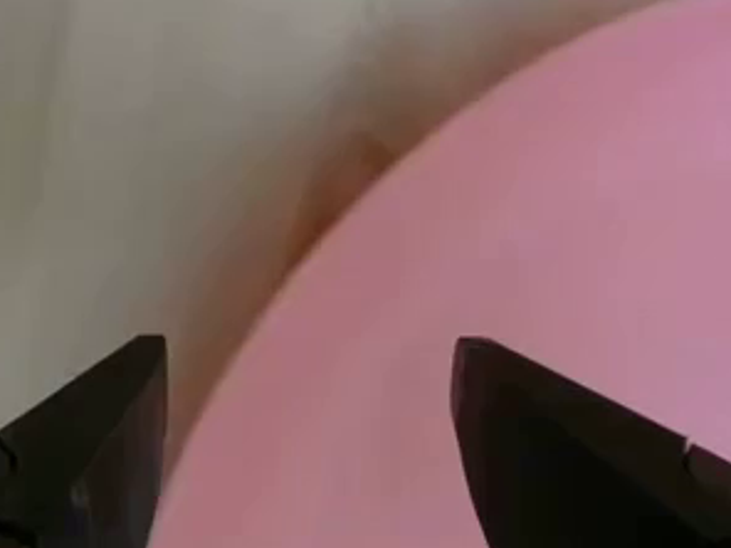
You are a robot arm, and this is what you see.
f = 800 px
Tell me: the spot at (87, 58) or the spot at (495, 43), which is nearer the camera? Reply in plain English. It's the spot at (87, 58).
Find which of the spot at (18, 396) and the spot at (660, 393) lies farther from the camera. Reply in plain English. The spot at (660, 393), I'd say.
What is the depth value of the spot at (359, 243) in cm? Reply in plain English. The depth is 13.9 cm.
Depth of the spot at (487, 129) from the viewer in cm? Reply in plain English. The camera is 14.5 cm from the spot at (487, 129).
